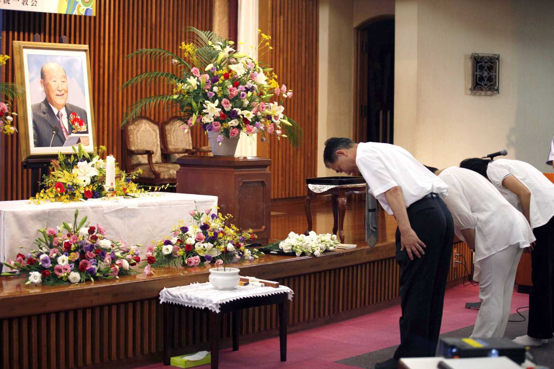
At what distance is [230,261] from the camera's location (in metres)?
8.32

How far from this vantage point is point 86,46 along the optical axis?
11217 millimetres

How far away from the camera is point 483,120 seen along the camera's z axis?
1801cm

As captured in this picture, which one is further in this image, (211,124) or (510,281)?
(211,124)

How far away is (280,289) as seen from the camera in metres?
7.17

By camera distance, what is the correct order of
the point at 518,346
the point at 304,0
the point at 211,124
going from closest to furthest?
the point at 518,346 → the point at 211,124 → the point at 304,0

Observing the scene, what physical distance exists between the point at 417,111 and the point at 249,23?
12.0 feet

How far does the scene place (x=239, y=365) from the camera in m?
7.27

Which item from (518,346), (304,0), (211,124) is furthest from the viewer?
(304,0)

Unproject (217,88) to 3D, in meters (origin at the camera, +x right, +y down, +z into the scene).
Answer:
(-0.43, -0.70, 9.48)

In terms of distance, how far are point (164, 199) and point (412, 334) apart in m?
2.56

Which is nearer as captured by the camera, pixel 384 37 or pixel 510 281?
pixel 510 281

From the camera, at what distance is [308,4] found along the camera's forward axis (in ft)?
59.0

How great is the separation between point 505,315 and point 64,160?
161 inches

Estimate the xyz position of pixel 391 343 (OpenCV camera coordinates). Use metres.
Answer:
(0.73, 1.01, 8.31)

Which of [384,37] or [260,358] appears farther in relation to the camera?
[384,37]

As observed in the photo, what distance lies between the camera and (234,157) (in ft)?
32.0

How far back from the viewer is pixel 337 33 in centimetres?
1850

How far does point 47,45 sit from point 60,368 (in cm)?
474

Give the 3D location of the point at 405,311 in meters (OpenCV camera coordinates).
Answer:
(0.65, 0.64, 6.62)

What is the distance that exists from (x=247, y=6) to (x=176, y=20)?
167 centimetres

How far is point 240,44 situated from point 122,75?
298 cm

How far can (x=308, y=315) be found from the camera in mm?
9075
